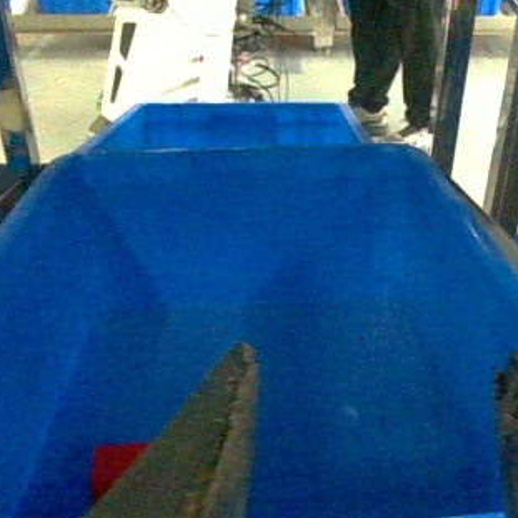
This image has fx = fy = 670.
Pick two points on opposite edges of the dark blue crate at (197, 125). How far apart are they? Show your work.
Real size ≈ 33.9 cm
Endpoints: (108, 128), (356, 122)
Size in the image = √((356 - 108)² + (128 - 122)²) = 248 px
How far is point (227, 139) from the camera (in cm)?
107.7
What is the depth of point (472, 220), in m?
0.46
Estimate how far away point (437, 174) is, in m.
0.56
